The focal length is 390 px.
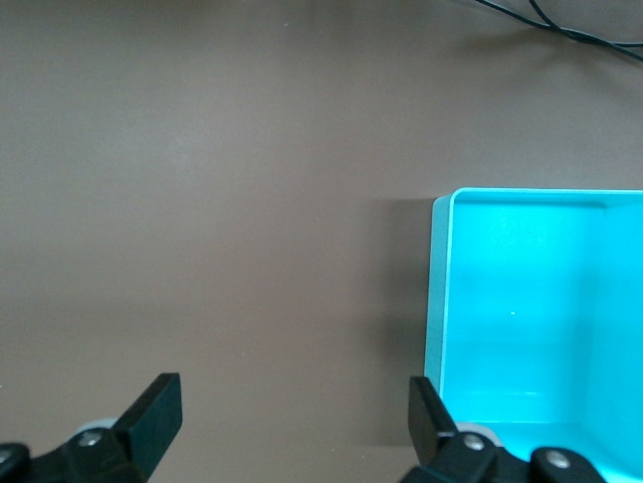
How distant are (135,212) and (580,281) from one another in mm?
588

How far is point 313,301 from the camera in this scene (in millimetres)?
512

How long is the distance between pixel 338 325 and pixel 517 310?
239 mm

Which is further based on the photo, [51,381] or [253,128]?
[51,381]

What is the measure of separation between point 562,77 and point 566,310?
29.7 cm

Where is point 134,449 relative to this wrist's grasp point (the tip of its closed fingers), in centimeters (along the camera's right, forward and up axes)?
(-4.5, -5.0, -0.1)

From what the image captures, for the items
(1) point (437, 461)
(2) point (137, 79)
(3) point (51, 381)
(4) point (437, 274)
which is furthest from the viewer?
(3) point (51, 381)

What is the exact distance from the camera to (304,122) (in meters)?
0.49

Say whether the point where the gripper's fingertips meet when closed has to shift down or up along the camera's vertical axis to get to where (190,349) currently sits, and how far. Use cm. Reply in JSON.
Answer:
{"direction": "down", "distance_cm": 8.3}

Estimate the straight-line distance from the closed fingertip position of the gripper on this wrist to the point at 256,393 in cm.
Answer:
39.9

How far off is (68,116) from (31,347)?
313mm

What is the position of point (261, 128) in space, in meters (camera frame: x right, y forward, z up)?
(-0.078, 0.489, 0.144)

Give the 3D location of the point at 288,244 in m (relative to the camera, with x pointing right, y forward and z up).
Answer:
(-0.045, 0.505, -0.001)

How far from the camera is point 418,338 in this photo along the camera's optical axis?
1.697ft

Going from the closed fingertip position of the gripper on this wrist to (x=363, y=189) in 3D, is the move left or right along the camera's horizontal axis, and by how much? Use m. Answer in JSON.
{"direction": "right", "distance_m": 0.061}

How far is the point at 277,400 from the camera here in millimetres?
528

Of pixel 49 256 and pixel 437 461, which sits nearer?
pixel 437 461

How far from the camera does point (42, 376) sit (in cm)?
52.7

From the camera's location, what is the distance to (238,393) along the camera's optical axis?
0.53 metres

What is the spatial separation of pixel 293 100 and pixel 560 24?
34.1 cm

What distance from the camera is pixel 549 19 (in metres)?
0.47

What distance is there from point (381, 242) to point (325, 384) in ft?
0.68

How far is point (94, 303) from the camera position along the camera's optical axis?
1.690ft

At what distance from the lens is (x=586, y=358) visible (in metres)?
0.52

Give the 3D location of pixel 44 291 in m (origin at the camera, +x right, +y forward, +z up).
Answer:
(-0.373, 0.514, -0.064)

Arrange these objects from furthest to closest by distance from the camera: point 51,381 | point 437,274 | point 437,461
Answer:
point 51,381 > point 437,274 > point 437,461

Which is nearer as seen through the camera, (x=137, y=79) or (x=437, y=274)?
(x=437, y=274)
